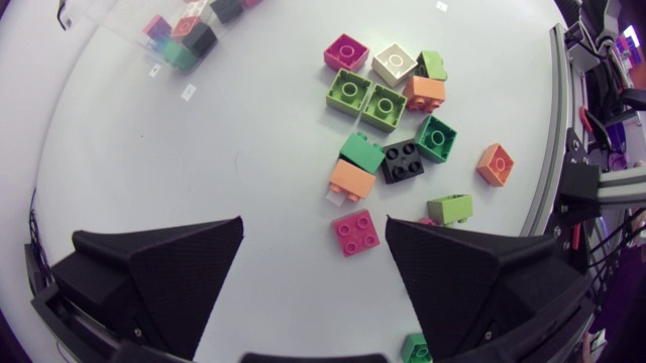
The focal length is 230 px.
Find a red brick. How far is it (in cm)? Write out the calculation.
Position in the image: (355, 234)
Opposite edges: (337, 239), (373, 226)
Size in the image = √((373 − 337)² + (239 − 226)²) = 38 px
Physical size ≈ 3.1 cm
Depth = focal length × physical size / size in the image = 230 × 3.1 / 38 = 18.8 cm
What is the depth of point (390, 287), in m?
0.19
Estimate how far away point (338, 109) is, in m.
0.20
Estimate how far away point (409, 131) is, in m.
0.20
